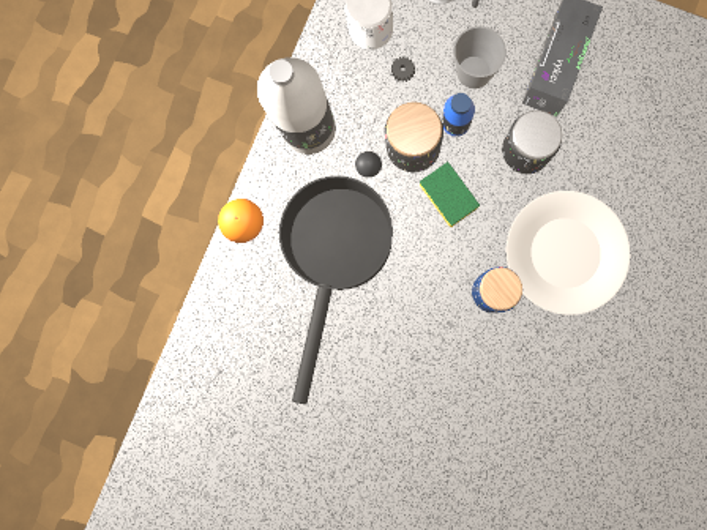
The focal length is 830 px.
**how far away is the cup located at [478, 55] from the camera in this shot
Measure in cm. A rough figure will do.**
133cm

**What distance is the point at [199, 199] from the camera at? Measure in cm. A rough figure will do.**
213cm

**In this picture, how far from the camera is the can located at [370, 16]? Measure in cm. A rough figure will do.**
124cm

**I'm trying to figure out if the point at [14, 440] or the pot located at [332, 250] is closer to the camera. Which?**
the pot located at [332, 250]

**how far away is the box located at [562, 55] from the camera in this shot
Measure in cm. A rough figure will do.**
123cm

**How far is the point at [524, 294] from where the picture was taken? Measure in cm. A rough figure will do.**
128cm

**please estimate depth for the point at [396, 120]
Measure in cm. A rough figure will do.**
121cm

